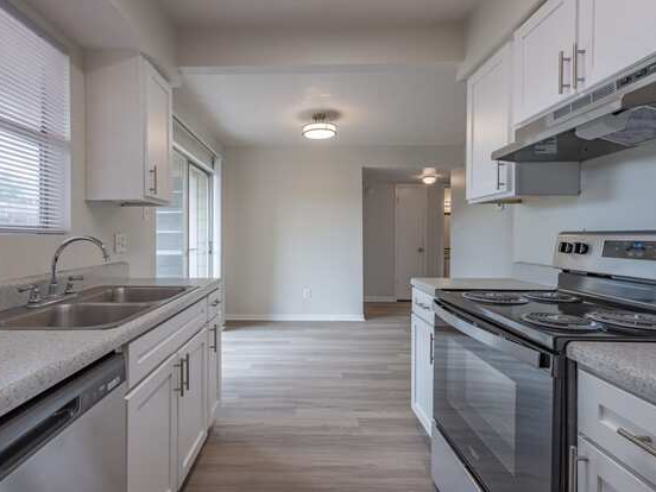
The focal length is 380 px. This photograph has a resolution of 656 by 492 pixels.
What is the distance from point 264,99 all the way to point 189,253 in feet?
5.96

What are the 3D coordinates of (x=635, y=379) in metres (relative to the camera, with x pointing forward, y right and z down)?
(0.77, 0.60, 0.26)

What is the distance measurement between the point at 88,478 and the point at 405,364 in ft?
9.80

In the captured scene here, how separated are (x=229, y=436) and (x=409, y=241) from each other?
547 centimetres

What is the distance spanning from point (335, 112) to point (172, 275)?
2319mm

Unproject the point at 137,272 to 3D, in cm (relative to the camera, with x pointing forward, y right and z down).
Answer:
(260, -131, 18)

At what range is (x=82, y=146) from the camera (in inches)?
78.7

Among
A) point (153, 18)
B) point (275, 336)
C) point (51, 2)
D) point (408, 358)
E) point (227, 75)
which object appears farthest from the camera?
point (275, 336)

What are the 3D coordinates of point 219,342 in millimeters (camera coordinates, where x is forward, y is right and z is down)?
(2339, -672, 596)

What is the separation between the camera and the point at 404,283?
716 centimetres

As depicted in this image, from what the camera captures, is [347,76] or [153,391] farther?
[347,76]

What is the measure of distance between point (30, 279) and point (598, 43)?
238 centimetres

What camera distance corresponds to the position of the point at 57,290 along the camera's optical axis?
1674 millimetres

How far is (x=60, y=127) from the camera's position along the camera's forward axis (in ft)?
6.06

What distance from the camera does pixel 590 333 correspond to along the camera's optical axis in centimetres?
102

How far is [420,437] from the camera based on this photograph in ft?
7.48

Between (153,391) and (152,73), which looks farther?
(152,73)

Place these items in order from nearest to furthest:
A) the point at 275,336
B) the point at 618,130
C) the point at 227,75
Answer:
the point at 618,130 → the point at 227,75 → the point at 275,336

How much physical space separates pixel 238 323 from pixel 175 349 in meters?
3.64

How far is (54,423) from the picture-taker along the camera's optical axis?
2.69 feet

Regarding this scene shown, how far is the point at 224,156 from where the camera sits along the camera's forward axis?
525 cm

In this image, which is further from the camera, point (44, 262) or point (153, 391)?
point (44, 262)

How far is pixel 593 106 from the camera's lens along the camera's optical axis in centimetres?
118
